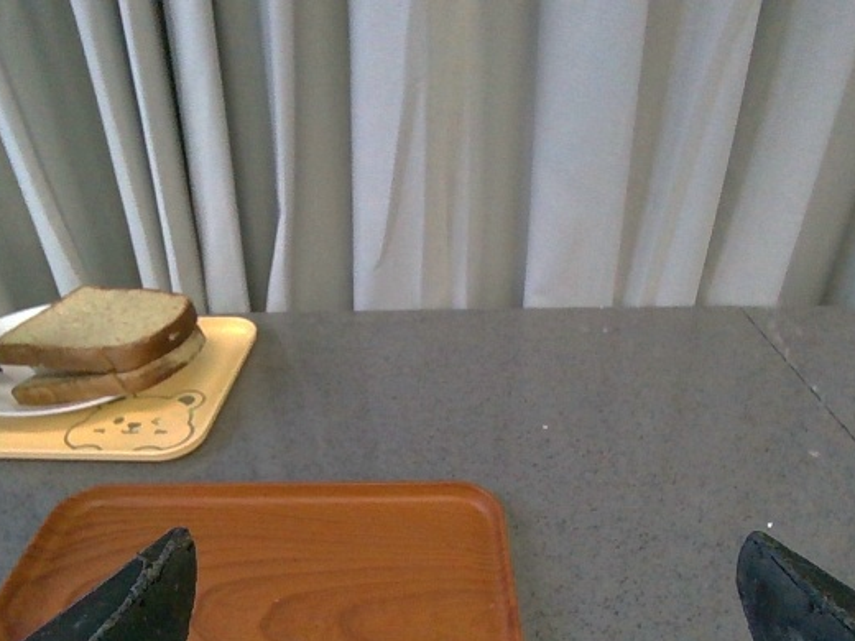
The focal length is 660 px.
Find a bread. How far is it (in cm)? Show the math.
Pixel: (53, 387)
Opposite edges: (20, 402), (200, 350)
Size in pixels = sqrt((200 - 20)**2 + (402 - 350)**2) = 187 px
True size ~ 15.0 cm
Depth = focal length * true size / size in pixels = 660 * 15.0 / 187 = 52.9 cm
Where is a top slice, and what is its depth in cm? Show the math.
Pixel: (104, 329)
Opposite edges: (12, 329), (193, 329)
Size in pixels = 193 - 12 = 181 px
True size ~ 15.1 cm
Depth = focal length * true size / size in pixels = 660 * 15.1 / 181 = 55.1 cm
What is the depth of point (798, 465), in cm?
48.9
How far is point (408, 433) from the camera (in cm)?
53.2
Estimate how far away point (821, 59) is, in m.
0.555
